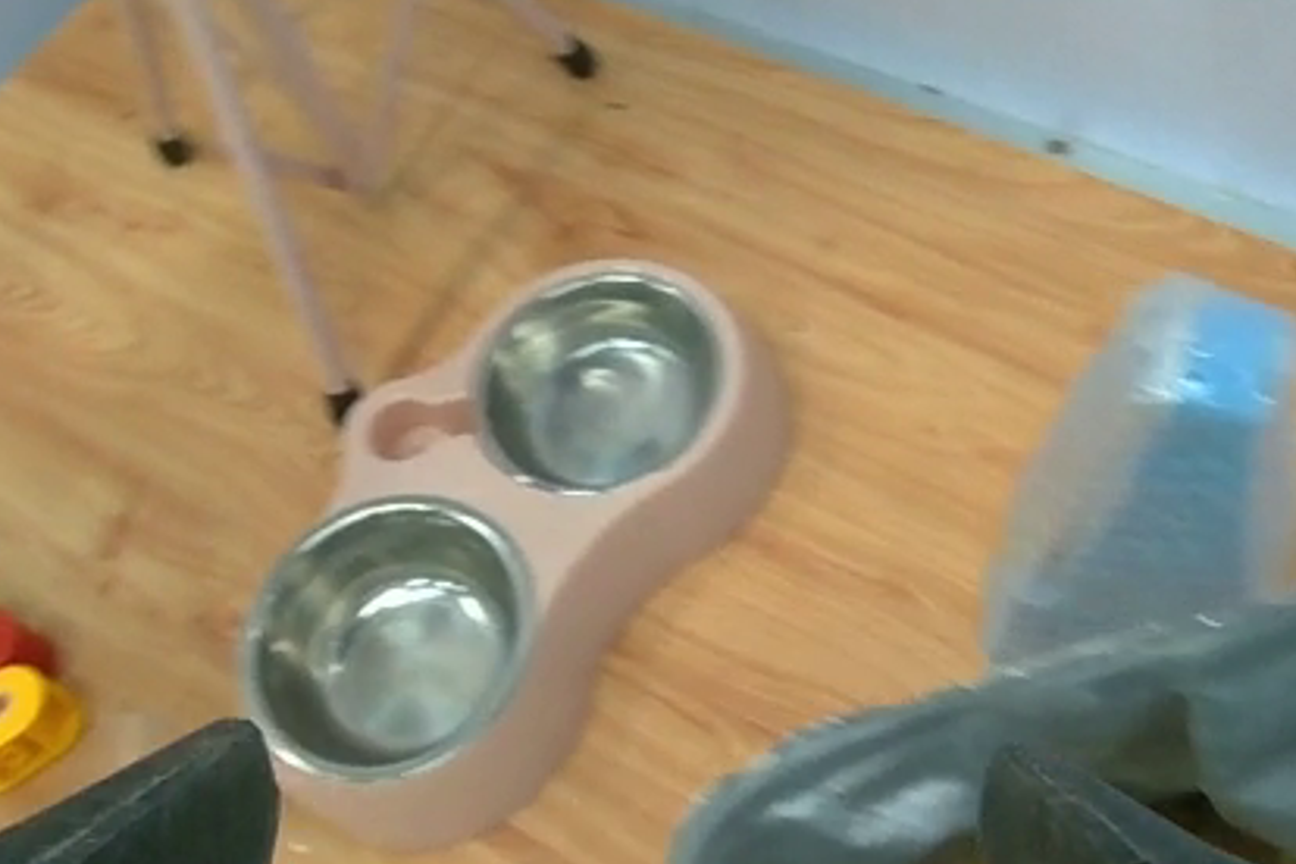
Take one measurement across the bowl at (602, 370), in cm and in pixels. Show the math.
Actual span ~ 11.6 cm
Edges: (477, 381), (721, 381)
Span in pixels = 721 - 477 = 244 px
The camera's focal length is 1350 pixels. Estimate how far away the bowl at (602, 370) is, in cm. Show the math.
Depth = focal length * actual span / span in pixels = 1350 * 11.6 / 244 = 64.2 cm
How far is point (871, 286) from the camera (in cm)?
68.1
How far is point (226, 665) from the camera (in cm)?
65.2
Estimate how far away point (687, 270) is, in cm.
70.5
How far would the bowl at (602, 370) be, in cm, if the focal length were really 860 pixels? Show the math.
Depth = focal length * actual span / span in pixels = 860 * 11.6 / 244 = 40.9 cm
